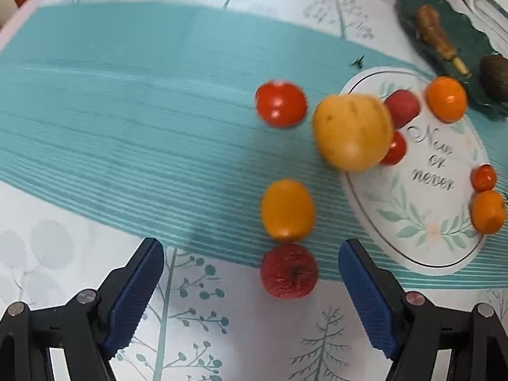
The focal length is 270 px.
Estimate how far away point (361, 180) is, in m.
0.186
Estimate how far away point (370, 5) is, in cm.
28.3
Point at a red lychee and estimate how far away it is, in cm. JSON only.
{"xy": [288, 271], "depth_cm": 13.4}
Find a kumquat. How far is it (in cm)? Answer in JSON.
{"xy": [287, 210], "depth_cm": 14.7}
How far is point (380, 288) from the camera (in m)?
0.077
